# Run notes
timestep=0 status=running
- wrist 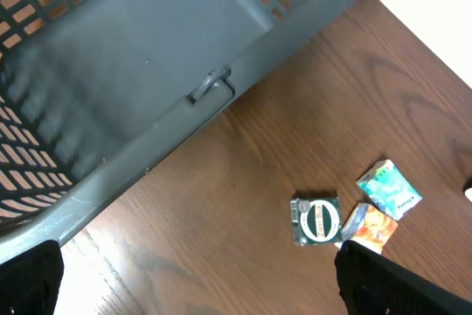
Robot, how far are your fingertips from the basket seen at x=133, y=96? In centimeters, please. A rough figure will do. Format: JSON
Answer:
{"answer_cm": 31}
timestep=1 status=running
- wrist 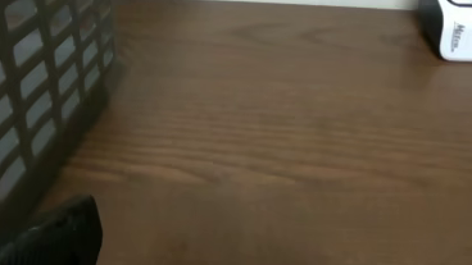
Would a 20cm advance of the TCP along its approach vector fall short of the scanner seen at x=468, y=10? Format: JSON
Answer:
{"answer": true}
